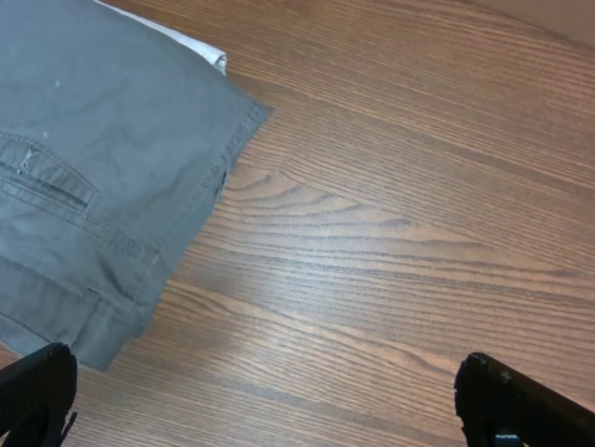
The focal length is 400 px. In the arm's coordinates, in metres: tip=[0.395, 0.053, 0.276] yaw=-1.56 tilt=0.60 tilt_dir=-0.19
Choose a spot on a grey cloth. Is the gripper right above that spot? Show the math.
Grey cloth: at (57, 147)
Spot straight below the gripper: (227, 299)
Offset right in the picture ≈ -0.135 m
Offset up in the picture ≈ 0.119 m
Picture right, in the arm's axes = (cos(yaw), sin(yaw)) = (cos(-1.56), sin(-1.56)) = (0.011, -1.000)
Picture up, in the arm's axes = (-sin(yaw), cos(yaw)) = (1.000, 0.011)
Move = offset right × picture right + offset up × picture up = -0.135 × (0.011, -1.000) + 0.119 × (1.000, 0.011) = (0.118, 0.136) m
New position = tip + move = (0.395, 0.053) + (0.118, 0.136) = (0.513, 0.189) m
Distance to move = √(0.118² + 0.136²) = 0.180 m
Lined up (within 0.02 m)? 0.180 ≥ 0.02, so no
